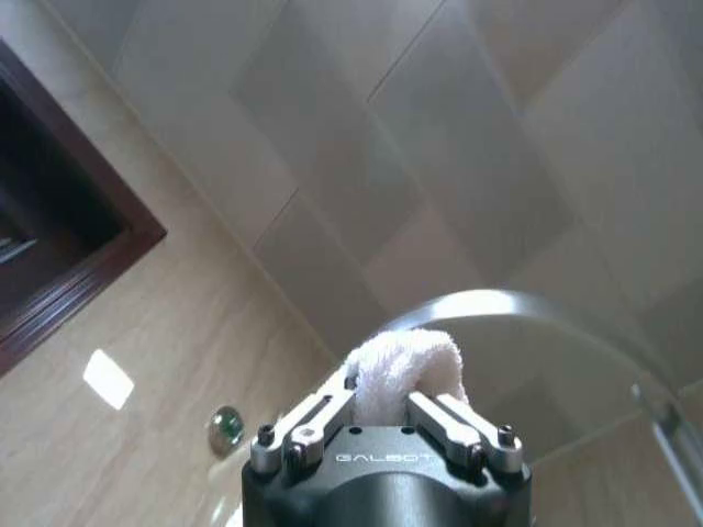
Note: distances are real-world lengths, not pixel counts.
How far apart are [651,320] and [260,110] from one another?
1.269m

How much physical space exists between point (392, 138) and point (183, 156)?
28.00 inches

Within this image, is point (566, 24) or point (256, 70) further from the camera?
point (256, 70)

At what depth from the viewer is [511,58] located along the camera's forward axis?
0.920 m

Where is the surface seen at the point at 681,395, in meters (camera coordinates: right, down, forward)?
(1.011, 0.291, 1.118)

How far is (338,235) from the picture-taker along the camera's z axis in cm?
119.5

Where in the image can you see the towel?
(403, 354)

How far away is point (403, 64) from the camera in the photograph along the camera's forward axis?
978mm

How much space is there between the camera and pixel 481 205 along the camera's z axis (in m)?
1.061

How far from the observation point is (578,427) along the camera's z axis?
126.0 cm

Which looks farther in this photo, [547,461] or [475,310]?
[547,461]

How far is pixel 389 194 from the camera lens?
3.647 ft

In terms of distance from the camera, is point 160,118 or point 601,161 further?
point 160,118

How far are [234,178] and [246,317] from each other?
0.353 m

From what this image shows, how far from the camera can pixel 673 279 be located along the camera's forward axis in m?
1.017

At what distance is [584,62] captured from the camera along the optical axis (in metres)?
0.889

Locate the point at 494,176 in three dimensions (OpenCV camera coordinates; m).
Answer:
(0.396, -0.202, 1.026)

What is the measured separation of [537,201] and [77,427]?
3.905 feet
